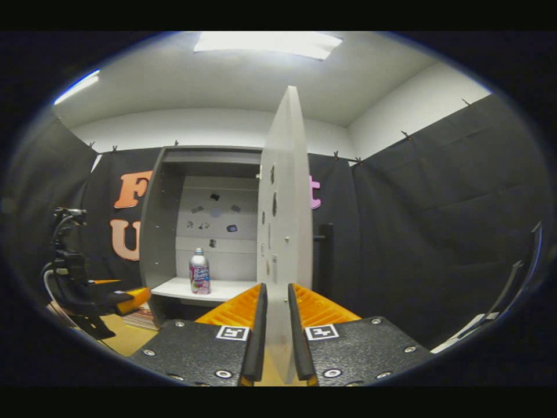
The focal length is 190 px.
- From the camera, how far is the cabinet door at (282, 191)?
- 8.4 in, roughly.
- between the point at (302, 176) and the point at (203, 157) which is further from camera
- The point at (203, 157), I'd say.
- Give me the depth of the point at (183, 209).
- I'd say 33.6 in.
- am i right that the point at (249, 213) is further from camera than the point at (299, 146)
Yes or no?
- yes
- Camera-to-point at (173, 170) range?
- About 28.1 in from the camera.
